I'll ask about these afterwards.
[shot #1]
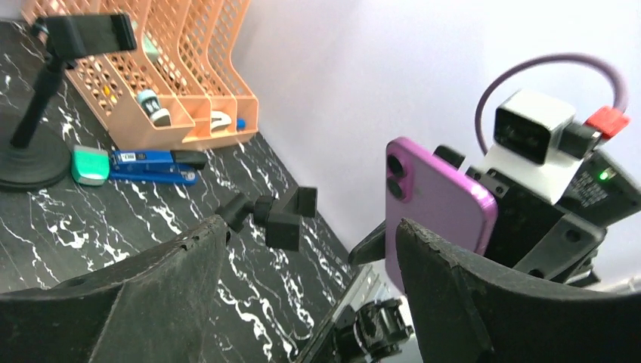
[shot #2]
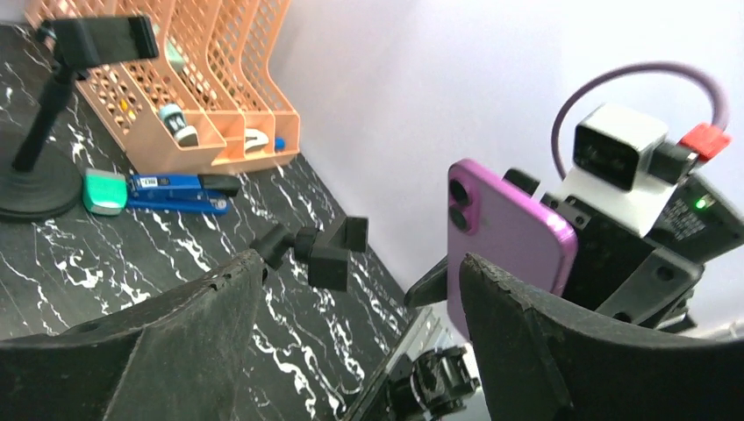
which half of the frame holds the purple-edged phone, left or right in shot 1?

right

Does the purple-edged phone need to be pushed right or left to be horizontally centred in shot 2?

left

